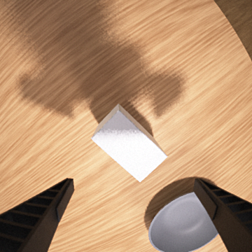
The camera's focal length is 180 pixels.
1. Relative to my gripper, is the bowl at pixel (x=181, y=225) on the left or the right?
right
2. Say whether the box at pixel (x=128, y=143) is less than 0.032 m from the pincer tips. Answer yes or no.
no
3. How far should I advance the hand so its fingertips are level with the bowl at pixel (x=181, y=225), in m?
~0.115 m
